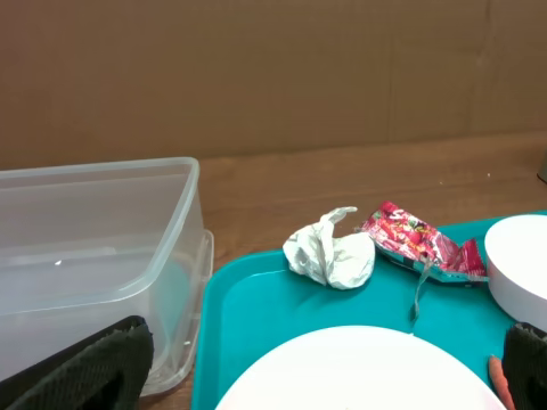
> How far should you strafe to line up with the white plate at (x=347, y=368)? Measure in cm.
Right 1.3 cm
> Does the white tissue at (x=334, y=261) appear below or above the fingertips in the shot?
Above
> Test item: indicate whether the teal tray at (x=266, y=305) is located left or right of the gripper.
Left
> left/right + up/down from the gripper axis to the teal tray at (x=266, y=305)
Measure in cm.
Left 5.5 cm and down 15.0 cm
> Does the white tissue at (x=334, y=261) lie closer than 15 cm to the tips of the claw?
Nope
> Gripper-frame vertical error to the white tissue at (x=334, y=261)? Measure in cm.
Down 11.2 cm
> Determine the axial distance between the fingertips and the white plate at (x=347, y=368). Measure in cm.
About 11.4 cm
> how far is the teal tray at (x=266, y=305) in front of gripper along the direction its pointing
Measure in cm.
About 18.3 cm
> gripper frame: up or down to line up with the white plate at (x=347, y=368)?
Down
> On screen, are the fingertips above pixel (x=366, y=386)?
Yep
